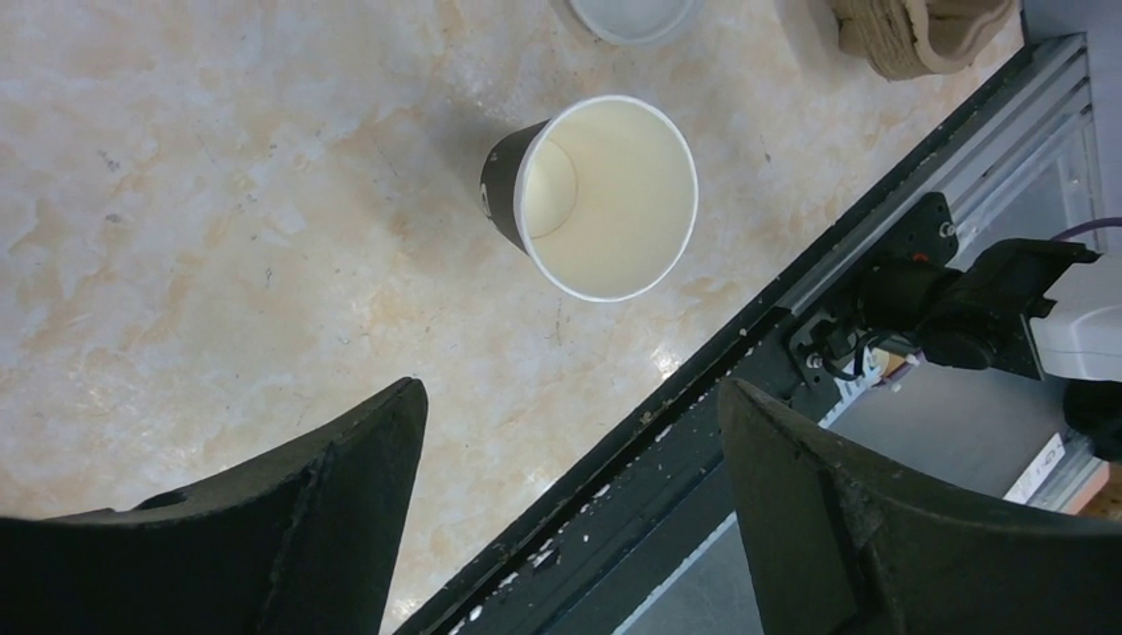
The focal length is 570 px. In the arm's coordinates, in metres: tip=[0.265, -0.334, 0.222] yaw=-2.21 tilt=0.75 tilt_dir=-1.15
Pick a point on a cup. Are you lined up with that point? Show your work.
Cup: at (590, 175)
Spot straight below the gripper: (424, 275)
Gap right in the picture ≈ 0.097 m
Gap up in the picture ≈ 0.056 m
Picture right, in the arm's axes = (cos(yaw), sin(yaw)) = (cos(-2.21), sin(-2.21)) = (-0.597, -0.803)
Picture up, in the arm's axes = (-sin(yaw), cos(yaw)) = (0.803, -0.597)
Move = gap right × picture right + gap up × picture up = 0.097 × (-0.597, -0.803) + 0.056 × (0.803, -0.597) = (-0.013, -0.111) m
New position = tip + move = (0.265, -0.334) + (-0.013, -0.111) = (0.252, -0.445) m
Length of the move = √((-0.013)² + (-0.111)²) = 0.112 m
Lined up (within 0.02 m)? 0.112 ≥ 0.02, so no
